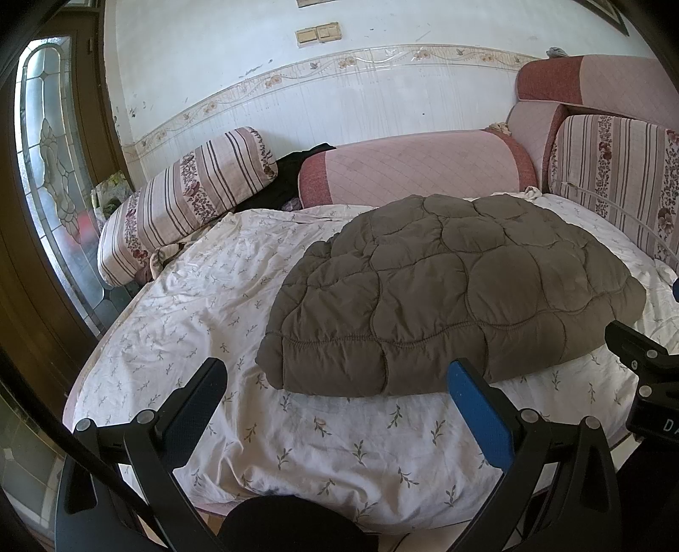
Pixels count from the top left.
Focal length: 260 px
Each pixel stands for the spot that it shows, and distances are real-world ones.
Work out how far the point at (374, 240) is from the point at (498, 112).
Approximately 1005 millimetres.
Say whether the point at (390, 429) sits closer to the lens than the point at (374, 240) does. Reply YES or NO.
YES.
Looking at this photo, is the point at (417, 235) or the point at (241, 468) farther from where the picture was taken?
The point at (417, 235).
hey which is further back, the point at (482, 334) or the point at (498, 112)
The point at (498, 112).
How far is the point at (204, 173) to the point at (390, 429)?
Approximately 840 millimetres.
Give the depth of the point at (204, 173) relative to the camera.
Approximately 705 millimetres.
